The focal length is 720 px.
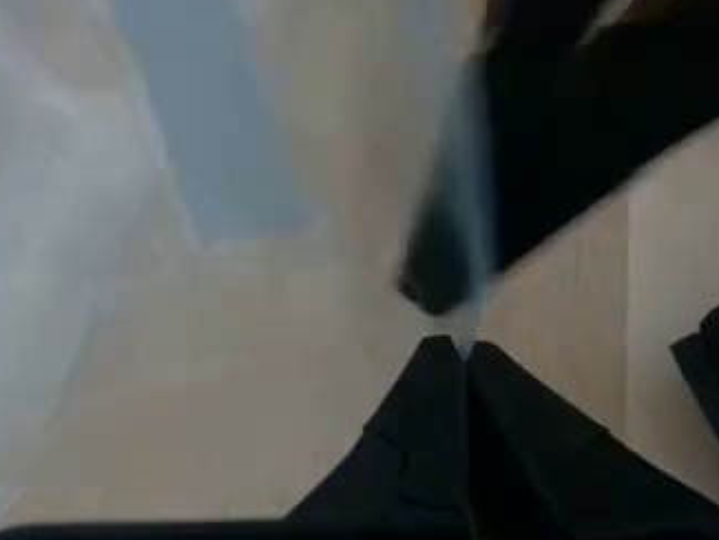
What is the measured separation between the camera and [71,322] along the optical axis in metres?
0.302

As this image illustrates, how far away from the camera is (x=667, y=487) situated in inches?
2.48

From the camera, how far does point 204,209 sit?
322 millimetres

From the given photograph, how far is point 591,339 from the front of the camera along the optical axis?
0.858ft

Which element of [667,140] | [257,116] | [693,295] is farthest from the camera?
[257,116]

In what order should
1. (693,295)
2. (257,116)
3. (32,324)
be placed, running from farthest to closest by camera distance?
(257,116)
(32,324)
(693,295)

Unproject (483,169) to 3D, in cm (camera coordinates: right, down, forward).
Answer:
(1.7, -1.4, 9.8)

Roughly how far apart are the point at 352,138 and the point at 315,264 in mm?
68

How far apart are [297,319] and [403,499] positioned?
8.91 inches

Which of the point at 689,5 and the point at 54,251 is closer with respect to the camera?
the point at 689,5

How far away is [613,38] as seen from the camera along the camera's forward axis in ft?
0.289

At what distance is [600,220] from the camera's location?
0.941ft

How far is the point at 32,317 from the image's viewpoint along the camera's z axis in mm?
306

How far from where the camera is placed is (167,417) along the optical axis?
27.4 cm

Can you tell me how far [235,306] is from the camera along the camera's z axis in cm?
29.4

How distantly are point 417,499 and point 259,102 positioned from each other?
31.0 centimetres

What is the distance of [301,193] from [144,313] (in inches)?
3.27

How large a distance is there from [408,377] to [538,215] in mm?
29

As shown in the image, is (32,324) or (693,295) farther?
(32,324)

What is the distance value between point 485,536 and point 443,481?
2.6 centimetres

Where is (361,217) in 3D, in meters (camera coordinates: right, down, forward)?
(0.001, -0.022, 0.306)

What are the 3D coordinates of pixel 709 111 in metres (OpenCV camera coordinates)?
(0.045, -0.020, 0.089)

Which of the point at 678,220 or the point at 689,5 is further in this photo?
the point at 678,220
